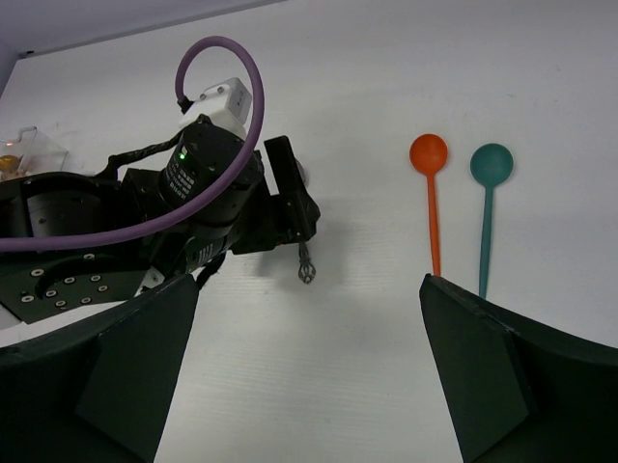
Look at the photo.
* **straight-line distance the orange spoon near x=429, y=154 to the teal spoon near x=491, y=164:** 6.4 cm
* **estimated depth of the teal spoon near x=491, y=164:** 39.4 cm
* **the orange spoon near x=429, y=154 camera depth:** 42.0 cm
